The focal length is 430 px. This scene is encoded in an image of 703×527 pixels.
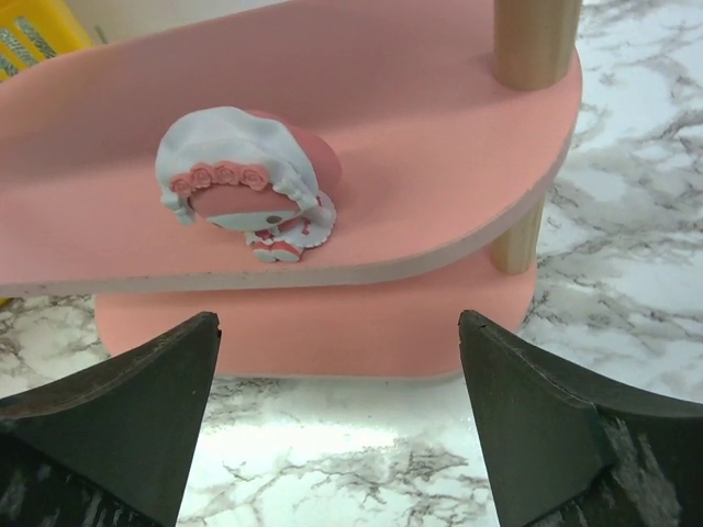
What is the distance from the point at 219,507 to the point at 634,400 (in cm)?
33.1

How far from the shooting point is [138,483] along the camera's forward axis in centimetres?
9.4

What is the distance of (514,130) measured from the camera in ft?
0.545

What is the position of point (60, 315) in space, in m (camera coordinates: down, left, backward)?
(0.053, 0.312, -0.453)

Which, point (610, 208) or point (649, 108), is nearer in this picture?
point (610, 208)

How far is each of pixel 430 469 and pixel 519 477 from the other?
220 mm

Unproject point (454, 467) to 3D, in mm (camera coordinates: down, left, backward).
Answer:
(137, -68, -292)

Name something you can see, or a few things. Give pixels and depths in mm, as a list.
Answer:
- bonneted toy (247,187): 124 mm

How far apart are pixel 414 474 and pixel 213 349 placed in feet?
0.693

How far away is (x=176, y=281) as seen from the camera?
18.3cm

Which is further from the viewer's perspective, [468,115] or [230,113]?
[468,115]

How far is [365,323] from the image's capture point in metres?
0.328

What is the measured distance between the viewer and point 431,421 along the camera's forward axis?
1.015ft

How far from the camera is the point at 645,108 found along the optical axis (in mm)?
379

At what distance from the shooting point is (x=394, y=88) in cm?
19.4

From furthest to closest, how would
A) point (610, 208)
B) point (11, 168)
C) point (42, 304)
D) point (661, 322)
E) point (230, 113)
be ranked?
point (42, 304) > point (610, 208) > point (661, 322) > point (11, 168) > point (230, 113)

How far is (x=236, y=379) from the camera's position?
0.366m

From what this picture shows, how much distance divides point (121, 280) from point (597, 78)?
17.34 inches
